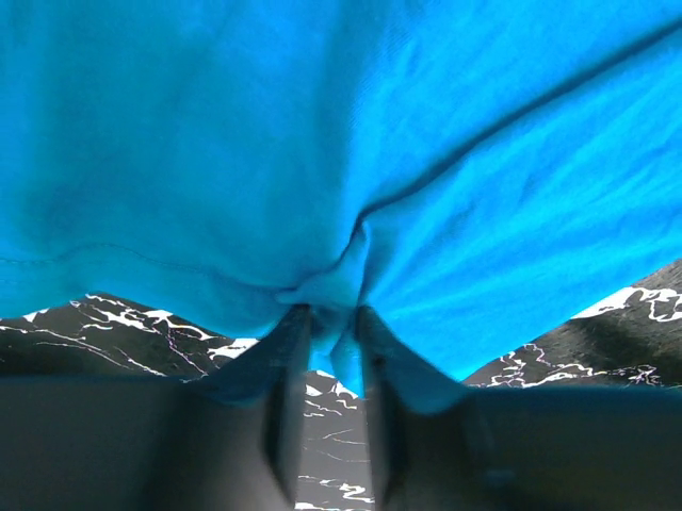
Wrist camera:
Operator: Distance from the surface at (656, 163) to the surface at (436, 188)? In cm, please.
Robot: ~7 cm
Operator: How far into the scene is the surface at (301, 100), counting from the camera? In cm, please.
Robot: ~10 cm
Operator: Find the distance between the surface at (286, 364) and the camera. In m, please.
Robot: ~0.09 m
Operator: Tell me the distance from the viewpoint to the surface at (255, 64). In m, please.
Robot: ~0.09 m
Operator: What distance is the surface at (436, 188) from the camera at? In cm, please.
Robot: ~12 cm
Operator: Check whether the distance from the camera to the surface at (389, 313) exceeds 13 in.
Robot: no
